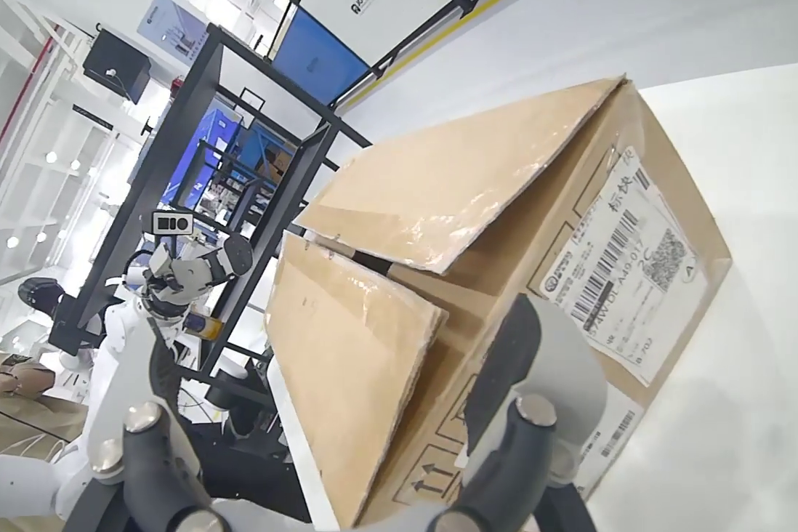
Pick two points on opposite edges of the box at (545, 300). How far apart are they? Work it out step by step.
Physical size ≈ 31.1 cm
Edge pixels: (286, 379), (726, 246)
Size in pixels = √((726 - 286)² + (379 - 246)²) = 460 px
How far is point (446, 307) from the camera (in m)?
0.180
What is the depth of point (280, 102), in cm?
336.9
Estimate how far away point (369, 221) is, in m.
0.247
